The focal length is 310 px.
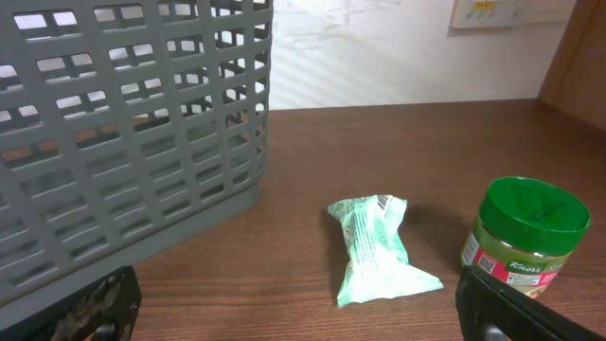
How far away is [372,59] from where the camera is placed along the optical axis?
1.865 ft

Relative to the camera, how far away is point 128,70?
0.626ft

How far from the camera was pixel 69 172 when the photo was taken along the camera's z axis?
217mm

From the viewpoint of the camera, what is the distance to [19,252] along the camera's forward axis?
0.716ft

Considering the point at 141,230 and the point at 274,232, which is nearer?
the point at 141,230

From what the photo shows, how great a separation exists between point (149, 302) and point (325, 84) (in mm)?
547

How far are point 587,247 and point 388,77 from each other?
40.1 cm

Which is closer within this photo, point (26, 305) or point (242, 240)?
point (26, 305)

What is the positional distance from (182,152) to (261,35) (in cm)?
11.9

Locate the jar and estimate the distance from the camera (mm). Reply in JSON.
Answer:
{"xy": [525, 236], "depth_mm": 217}

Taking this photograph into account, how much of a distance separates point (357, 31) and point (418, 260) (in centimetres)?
41.0

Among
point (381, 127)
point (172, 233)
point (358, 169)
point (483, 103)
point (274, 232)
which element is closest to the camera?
point (172, 233)

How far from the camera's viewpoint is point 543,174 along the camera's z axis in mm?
409

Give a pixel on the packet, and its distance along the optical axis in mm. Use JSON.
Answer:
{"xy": [380, 248], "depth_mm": 256}

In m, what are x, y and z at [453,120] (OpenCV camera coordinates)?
(0.277, -0.089, 0.553)

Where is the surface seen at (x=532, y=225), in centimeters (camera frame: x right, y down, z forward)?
(16.3, 3.9, 21.3)

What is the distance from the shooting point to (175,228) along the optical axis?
30.1 centimetres

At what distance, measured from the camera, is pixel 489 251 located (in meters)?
0.243

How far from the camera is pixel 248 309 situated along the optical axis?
0.254m
